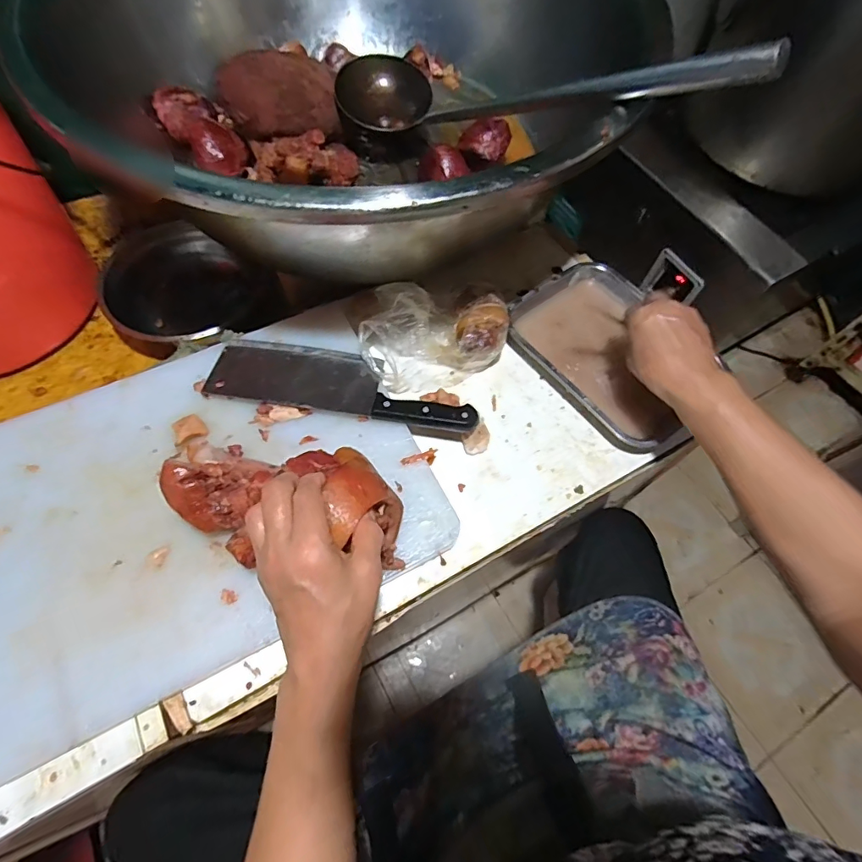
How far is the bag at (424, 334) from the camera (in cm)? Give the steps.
Edges: (357, 334), (507, 334)
Real size: about 17.0 cm
Size in the image = 507 - 357 = 150 px
Focal length: about 470 px
Depth = focal length * real size / size in the image = 470 * 17.0 / 150 = 53.3 cm
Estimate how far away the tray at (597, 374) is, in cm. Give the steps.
Edges: (536, 286), (689, 439)
Real size: about 26.2 cm
Size in the image = sqrt((689 - 536)^2 + (439 - 286)^2) = 216 px
Depth = focal length * real size / size in the image = 470 * 26.2 / 216 = 57.0 cm
